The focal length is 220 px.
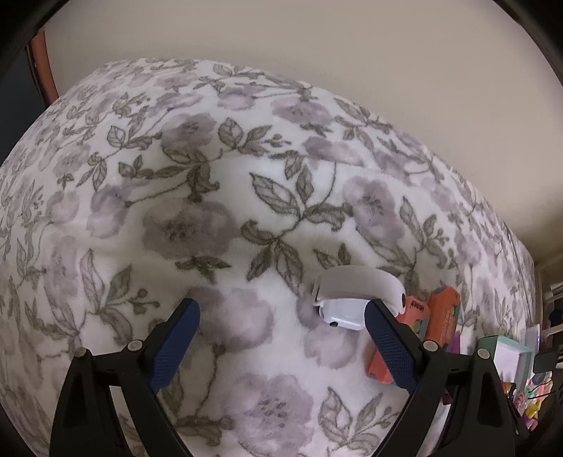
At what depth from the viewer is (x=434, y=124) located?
23.7 centimetres

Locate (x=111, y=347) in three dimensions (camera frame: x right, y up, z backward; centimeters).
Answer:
(-12.4, -7.8, -10.8)

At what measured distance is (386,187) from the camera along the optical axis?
203 millimetres

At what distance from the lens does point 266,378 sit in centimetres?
12.3

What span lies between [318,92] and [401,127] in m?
0.14

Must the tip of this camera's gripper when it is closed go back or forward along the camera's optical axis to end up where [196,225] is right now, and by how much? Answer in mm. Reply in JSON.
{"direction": "forward", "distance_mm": 25}

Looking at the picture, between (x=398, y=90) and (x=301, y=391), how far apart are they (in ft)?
1.24

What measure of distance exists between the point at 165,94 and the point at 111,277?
252 mm

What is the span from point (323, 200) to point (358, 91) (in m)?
0.23

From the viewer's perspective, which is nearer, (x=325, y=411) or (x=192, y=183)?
(x=325, y=411)

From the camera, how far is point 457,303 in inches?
5.81

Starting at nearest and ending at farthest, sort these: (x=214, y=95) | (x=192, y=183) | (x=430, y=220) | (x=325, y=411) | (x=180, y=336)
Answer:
(x=180, y=336) → (x=325, y=411) → (x=192, y=183) → (x=430, y=220) → (x=214, y=95)

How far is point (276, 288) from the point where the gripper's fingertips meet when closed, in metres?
0.02

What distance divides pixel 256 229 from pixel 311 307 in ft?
0.23

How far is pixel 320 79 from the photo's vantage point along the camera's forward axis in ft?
0.87

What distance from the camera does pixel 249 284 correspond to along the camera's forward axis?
5.76 inches

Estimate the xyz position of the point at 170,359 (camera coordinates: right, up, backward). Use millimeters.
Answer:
(-46, -49, -72)

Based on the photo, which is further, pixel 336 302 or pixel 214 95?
pixel 214 95

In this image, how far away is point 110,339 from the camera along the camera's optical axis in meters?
0.11

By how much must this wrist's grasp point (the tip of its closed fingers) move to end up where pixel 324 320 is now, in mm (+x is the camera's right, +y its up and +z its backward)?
(31, -20, -12)

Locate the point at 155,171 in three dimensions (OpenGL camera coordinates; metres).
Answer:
(-0.116, 0.065, -0.168)

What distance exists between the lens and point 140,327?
4.72 inches

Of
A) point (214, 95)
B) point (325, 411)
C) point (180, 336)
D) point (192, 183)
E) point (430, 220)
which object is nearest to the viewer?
point (180, 336)

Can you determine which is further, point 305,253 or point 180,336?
point 305,253

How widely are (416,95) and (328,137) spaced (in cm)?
17.8

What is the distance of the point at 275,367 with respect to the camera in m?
0.13

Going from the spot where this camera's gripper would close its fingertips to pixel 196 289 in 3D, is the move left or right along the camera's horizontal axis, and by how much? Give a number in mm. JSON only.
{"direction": "left", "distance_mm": 57}
